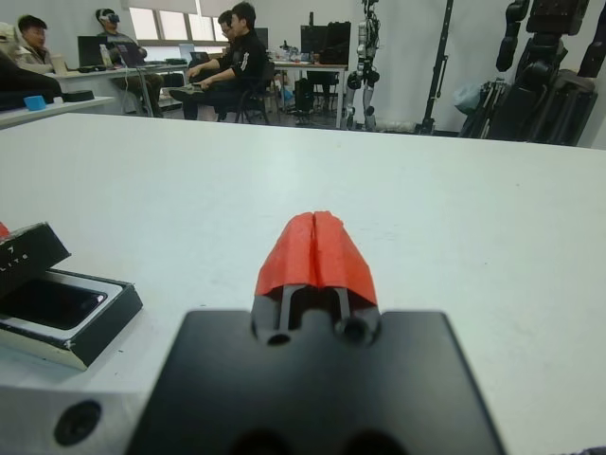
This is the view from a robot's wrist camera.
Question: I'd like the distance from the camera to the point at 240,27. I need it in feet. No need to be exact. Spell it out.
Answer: seven feet

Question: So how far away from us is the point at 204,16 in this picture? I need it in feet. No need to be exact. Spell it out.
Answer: thirteen feet

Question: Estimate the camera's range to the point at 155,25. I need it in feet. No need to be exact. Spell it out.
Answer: twelve feet

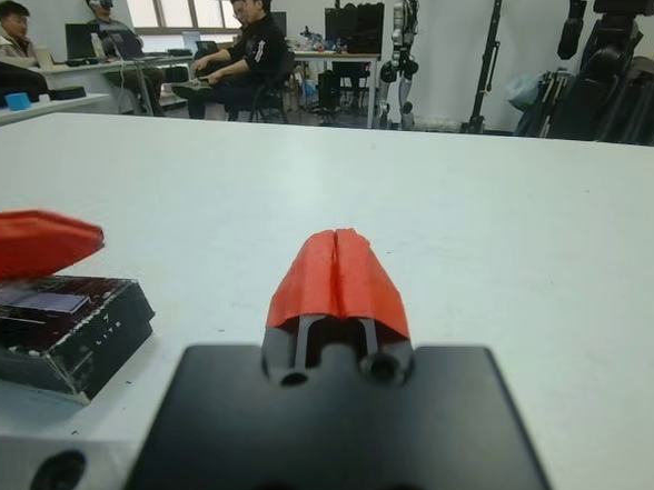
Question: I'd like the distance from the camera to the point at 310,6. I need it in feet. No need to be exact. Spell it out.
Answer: eleven feet

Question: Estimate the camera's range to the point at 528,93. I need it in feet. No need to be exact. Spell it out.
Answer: seven feet

